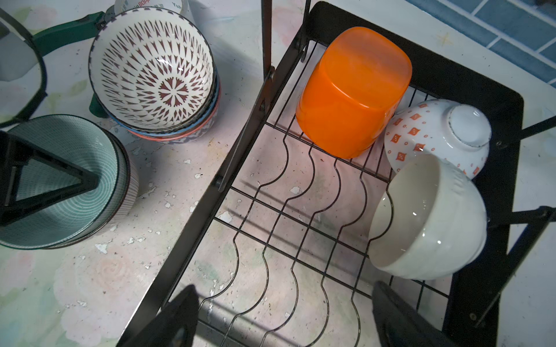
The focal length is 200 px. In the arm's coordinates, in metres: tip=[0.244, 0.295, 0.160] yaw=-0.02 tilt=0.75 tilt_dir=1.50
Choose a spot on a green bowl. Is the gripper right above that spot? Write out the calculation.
Green bowl: pixel (70, 136)
Going straight down, the gripper lands at: (275, 263)
Gap right in the image ≈ -0.203 m
Gap up in the image ≈ 0.118 m
Image right, in the arm's axes = (cos(yaw), sin(yaw)) = (cos(-0.02), sin(-0.02)) = (1.000, -0.020)
Image up, in the arm's axes = (-sin(yaw), cos(yaw)) = (0.020, 1.000)
Move = gap right · image right + gap up · image up = -0.203 · (1.000, -0.020) + 0.118 · (0.020, 1.000) = (-0.201, 0.122) m
New position = tip + move = (0.244, 0.295) + (-0.201, 0.122) = (0.043, 0.417) m
Length of the move = √((-0.201)² + 0.122²) = 0.235 m
Lined up (within 0.02 m)? 0.235 ≥ 0.02, so no
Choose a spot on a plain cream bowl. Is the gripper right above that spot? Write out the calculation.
Plain cream bowl: pixel (433, 240)
Going straight down, the gripper lands at: (275, 263)
Gap right in the image ≈ 0.112 m
Gap up in the image ≈ 0.023 m
Image right, in the arm's axes = (cos(yaw), sin(yaw)) = (cos(-0.02), sin(-0.02)) = (1.000, -0.020)
Image up, in the arm's axes = (-sin(yaw), cos(yaw)) = (0.020, 1.000)
Move = gap right · image right + gap up · image up = 0.112 · (1.000, -0.020) + 0.023 · (0.020, 1.000) = (0.112, 0.021) m
New position = tip + move = (0.244, 0.295) + (0.112, 0.021) = (0.356, 0.316) m
Length of the move = √(0.112² + 0.021²) = 0.114 m
Lined up (within 0.02 m)? 0.114 ≥ 0.02, so no
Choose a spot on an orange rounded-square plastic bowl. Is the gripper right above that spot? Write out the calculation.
Orange rounded-square plastic bowl: pixel (360, 78)
Going straight down, the gripper lands at: (275, 263)
Gap right in the image ≈ 0.077 m
Gap up in the image ≈ 0.161 m
Image right, in the arm's axes = (cos(yaw), sin(yaw)) = (cos(-0.02), sin(-0.02)) = (1.000, -0.020)
Image up, in the arm's axes = (-sin(yaw), cos(yaw)) = (0.020, 1.000)
Move = gap right · image right + gap up · image up = 0.077 · (1.000, -0.020) + 0.161 · (0.020, 1.000) = (0.080, 0.159) m
New position = tip + move = (0.244, 0.295) + (0.080, 0.159) = (0.324, 0.454) m
Length of the move = √(0.080² + 0.159²) = 0.178 m
Lined up (within 0.02 m)? 0.178 ≥ 0.02, so no
